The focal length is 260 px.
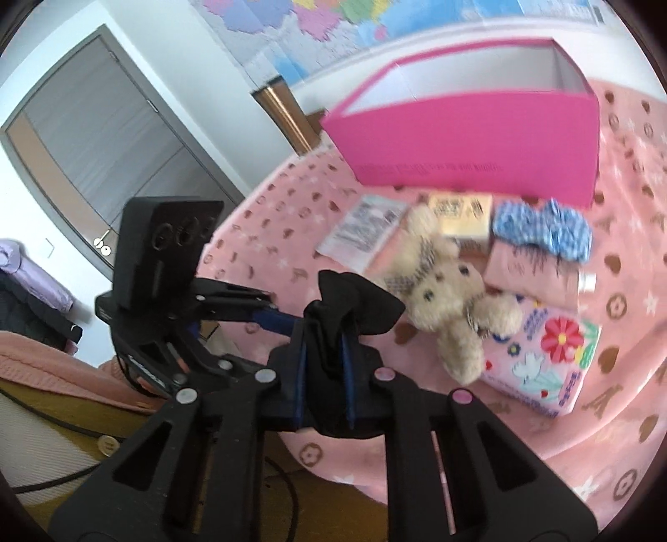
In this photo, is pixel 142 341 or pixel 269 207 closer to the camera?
pixel 142 341

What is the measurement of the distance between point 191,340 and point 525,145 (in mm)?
270

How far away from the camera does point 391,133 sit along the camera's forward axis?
223mm

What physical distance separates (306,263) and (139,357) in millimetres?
203

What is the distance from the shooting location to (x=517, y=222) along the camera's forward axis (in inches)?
5.69

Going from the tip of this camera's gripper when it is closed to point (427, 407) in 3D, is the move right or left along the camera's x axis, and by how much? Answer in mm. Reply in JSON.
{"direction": "right", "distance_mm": 30}

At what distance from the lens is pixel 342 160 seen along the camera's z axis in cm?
41.3

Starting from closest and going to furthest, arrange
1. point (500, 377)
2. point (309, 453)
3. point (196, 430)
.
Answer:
point (196, 430) → point (500, 377) → point (309, 453)

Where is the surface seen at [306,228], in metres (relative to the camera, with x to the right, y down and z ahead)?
(-0.023, -0.045, 0.334)

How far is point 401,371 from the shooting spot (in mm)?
156

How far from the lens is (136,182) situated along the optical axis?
1075 mm

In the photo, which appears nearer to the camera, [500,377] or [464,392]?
[464,392]

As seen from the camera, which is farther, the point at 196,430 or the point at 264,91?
the point at 264,91

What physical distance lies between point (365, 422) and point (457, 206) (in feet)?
0.60

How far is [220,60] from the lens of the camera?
632mm

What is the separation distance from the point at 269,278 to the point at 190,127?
1346 millimetres

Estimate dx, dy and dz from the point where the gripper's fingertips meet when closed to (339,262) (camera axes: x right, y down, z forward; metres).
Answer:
(0.014, -0.036, 0.127)

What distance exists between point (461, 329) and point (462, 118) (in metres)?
0.16

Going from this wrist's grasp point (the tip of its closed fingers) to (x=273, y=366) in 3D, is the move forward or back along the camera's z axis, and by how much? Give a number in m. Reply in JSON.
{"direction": "back", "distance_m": 0.044}

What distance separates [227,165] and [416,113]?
1.42 m

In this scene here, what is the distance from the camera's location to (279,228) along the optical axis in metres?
0.37

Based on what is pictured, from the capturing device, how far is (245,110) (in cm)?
84.3

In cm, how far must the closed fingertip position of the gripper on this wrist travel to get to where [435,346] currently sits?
7.9

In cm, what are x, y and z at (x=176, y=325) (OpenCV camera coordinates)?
(-8.6, 3.6, 12.9)

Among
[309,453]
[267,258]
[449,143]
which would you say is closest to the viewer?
[309,453]

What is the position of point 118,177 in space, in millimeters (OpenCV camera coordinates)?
(-1108, -459, 997)

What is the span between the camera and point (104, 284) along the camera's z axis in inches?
40.46
